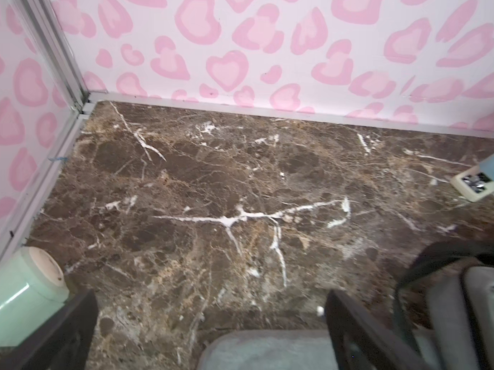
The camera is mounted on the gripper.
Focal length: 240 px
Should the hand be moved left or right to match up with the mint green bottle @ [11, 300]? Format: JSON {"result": "left"}
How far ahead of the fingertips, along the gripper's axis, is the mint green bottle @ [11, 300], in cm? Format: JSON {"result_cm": 6.6}
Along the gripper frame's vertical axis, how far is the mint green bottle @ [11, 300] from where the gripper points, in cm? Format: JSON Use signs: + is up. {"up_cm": -9.3}
